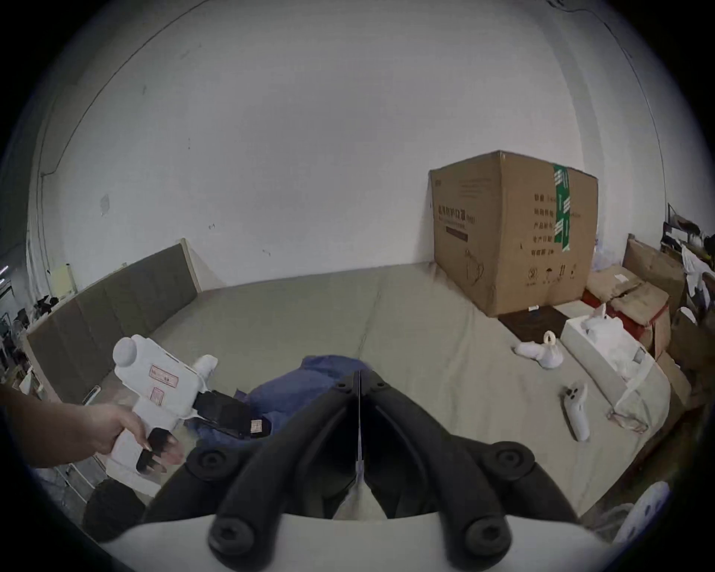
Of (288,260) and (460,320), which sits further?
(288,260)

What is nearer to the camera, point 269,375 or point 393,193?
point 269,375

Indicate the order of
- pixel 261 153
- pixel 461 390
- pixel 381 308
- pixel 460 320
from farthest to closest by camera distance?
pixel 261 153 → pixel 381 308 → pixel 460 320 → pixel 461 390

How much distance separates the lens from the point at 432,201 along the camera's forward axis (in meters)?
1.01

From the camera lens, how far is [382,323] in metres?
0.63

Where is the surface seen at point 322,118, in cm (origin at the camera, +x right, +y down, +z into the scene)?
(-17.4, -84.3, 83.8)

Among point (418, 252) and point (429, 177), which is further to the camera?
point (418, 252)

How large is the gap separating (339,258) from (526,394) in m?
1.01

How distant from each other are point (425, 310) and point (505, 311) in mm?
273

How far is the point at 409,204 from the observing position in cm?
101.8

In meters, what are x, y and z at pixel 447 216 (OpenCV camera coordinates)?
(0.397, -0.307, 0.847)

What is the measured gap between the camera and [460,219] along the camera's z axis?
0.72m

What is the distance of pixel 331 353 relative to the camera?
530mm

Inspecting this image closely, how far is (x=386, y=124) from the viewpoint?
0.85 m

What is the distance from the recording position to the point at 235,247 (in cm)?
110.2

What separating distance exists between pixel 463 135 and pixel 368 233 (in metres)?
0.77

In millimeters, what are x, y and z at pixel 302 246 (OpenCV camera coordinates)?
(-296, -216, 1106)

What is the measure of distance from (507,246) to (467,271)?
0.24 m

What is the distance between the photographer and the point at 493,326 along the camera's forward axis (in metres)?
0.53

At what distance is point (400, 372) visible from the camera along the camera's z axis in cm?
44.3

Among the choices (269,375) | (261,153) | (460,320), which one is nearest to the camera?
(269,375)

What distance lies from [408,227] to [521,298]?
0.67 m

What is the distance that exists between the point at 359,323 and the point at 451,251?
0.53 m
